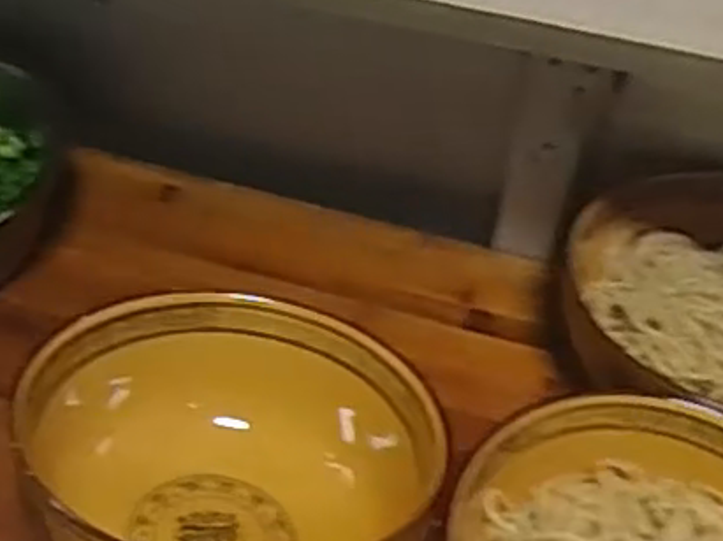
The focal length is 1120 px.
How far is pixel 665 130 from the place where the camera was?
2.328ft

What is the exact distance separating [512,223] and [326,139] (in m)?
0.146

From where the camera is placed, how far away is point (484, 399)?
2.333ft

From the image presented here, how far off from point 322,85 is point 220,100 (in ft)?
0.250

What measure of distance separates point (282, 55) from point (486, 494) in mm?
359

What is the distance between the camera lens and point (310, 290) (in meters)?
0.774

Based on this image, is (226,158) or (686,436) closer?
(686,436)

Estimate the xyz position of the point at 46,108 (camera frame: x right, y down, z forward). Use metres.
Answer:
(-0.224, -0.116, 0.787)

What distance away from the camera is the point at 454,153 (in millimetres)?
772

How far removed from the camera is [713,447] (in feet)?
1.890

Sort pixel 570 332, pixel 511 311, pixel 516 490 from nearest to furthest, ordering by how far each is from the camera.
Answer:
pixel 516 490
pixel 570 332
pixel 511 311

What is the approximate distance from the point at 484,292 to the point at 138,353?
0.289 metres

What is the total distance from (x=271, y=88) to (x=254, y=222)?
96mm

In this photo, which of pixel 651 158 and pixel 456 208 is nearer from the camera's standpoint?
pixel 651 158

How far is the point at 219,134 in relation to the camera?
0.811m

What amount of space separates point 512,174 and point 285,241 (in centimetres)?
16.7

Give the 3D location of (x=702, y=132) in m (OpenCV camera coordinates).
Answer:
(0.211, -0.085, 0.713)

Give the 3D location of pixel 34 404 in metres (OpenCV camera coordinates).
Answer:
(-0.152, 0.062, 0.507)

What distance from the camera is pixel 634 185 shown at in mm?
731

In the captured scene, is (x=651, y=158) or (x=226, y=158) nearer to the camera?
(x=651, y=158)

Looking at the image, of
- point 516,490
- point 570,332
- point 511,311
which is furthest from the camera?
point 511,311

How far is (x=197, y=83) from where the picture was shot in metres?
0.798

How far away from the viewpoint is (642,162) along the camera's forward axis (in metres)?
0.722
